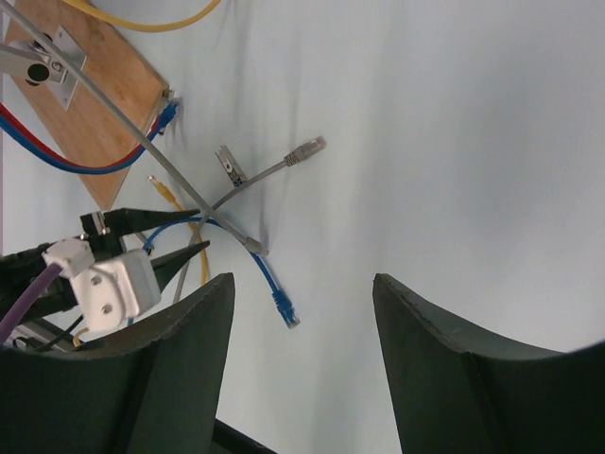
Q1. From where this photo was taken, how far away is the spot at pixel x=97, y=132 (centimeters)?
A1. 57.7

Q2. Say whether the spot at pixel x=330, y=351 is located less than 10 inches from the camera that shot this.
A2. No.

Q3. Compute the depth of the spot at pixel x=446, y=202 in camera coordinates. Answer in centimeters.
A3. 35.9

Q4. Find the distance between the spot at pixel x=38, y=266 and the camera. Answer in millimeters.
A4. 268

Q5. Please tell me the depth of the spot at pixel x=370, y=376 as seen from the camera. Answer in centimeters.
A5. 40.9

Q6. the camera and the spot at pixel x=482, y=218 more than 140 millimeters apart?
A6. Yes.

